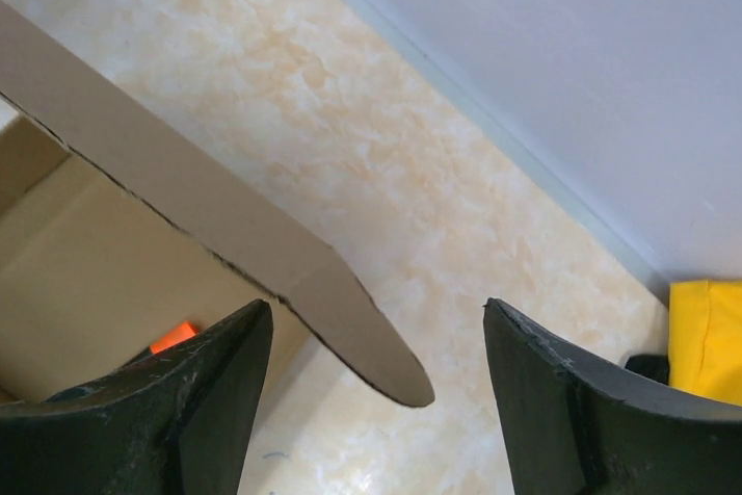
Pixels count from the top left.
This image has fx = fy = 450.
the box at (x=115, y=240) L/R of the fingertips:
left
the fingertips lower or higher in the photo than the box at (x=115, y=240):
lower
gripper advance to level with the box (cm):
16.2
